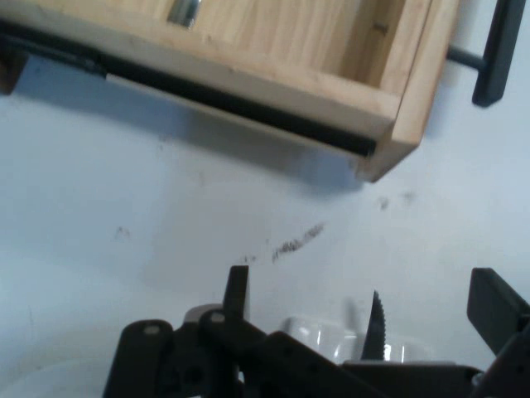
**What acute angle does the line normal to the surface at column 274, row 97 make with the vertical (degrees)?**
approximately 88°

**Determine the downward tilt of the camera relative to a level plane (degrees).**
approximately 77°

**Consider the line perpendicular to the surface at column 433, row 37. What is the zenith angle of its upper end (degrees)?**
approximately 2°

